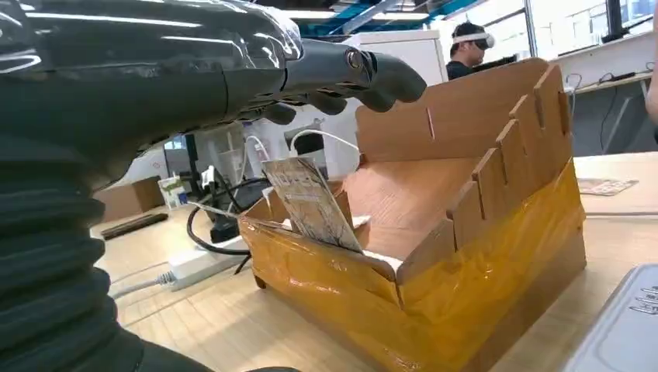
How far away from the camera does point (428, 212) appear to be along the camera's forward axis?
0.702 feet

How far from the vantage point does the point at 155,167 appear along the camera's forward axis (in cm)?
140.7

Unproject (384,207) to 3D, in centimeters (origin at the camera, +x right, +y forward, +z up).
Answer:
(3.8, 24.9, -1.4)

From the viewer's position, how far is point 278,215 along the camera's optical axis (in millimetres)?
284

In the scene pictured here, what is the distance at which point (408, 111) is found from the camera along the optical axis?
27.0 centimetres

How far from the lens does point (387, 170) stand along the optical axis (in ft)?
0.966

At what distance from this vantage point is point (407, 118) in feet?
0.893

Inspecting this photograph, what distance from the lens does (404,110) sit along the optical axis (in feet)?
0.892

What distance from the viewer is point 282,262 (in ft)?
0.692

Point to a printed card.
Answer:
[309,203]
